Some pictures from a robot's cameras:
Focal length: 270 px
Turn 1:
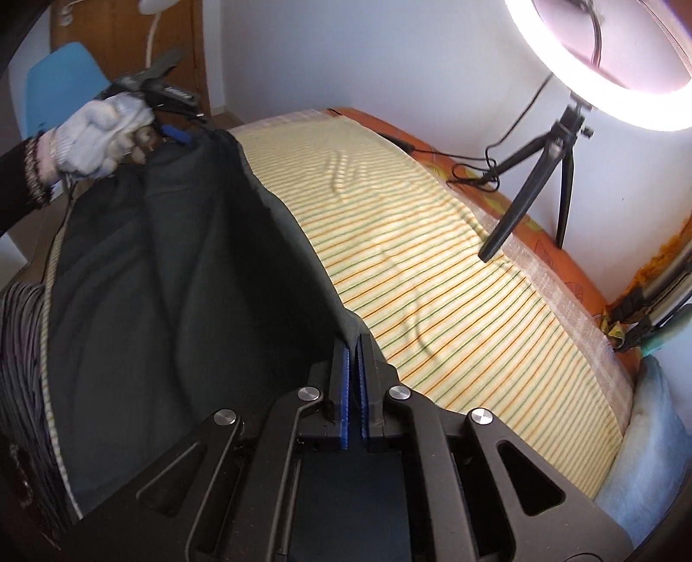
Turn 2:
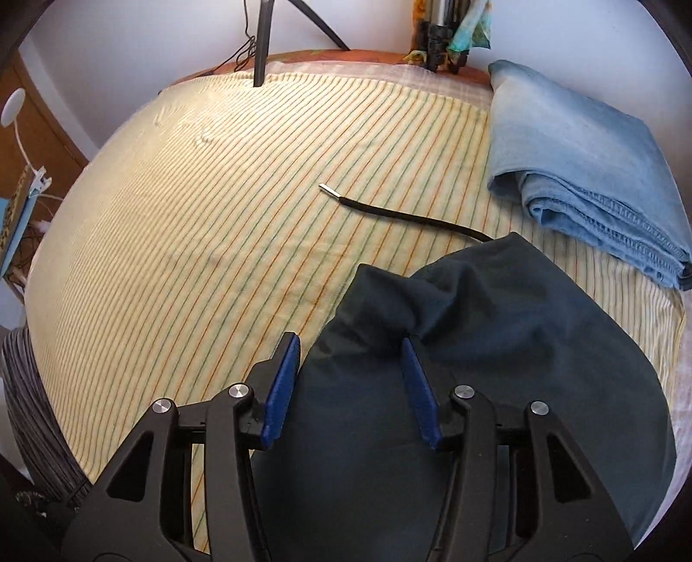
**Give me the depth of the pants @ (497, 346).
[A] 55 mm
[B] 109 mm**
B

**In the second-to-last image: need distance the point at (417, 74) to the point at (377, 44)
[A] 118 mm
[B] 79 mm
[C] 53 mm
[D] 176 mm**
A

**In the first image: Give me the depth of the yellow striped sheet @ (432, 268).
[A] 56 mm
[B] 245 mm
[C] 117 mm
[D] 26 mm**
B

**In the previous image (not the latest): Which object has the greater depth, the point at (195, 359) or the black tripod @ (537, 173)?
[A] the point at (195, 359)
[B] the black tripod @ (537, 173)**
B

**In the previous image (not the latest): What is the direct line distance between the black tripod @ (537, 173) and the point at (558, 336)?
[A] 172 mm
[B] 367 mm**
A

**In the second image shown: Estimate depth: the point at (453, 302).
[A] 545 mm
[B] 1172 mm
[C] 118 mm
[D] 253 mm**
C

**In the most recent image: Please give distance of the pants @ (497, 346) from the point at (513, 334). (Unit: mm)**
10 mm

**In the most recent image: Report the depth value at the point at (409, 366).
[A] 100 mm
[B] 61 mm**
A

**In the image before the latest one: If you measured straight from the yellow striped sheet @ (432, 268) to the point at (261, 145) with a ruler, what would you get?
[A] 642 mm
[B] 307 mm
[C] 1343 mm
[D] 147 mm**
B

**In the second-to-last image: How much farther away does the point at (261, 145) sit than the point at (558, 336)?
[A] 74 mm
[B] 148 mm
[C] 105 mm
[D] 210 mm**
B

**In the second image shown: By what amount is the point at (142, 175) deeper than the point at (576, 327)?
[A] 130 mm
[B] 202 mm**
A

